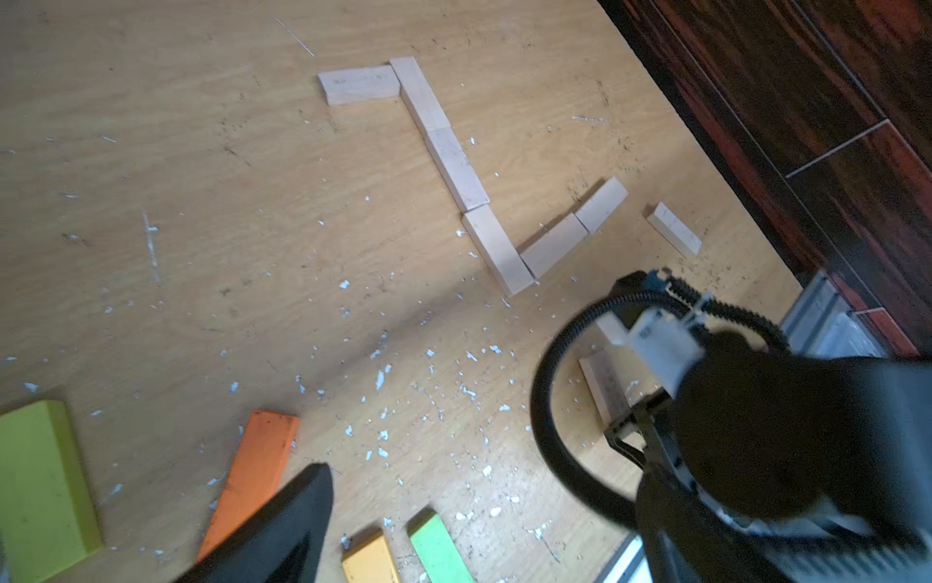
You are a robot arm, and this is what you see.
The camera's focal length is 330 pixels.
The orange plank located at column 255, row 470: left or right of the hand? The orange plank located at column 255, row 470 lies to the gripper's left.
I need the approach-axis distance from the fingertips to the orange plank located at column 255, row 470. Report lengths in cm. Depth-wise, along the approach, the orange plank located at column 255, row 470 lies in front of the fingers by 8.0 centimeters.
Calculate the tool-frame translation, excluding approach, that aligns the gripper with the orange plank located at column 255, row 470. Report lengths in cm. The alignment correction needed for the orange plank located at column 255, row 470 in the gripper's own frame is 14.6 centimeters to the left and 10.5 centimeters down.
